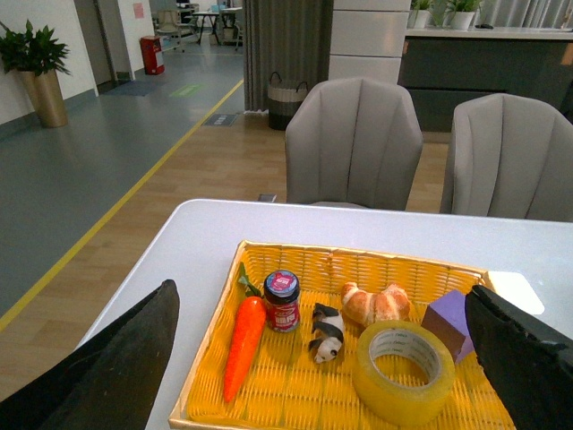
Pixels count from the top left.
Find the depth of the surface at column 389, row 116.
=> About 1042 millimeters
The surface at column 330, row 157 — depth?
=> About 1140 millimeters
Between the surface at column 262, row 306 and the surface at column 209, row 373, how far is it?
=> About 113 millimeters
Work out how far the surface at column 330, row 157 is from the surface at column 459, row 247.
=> About 558 millimeters
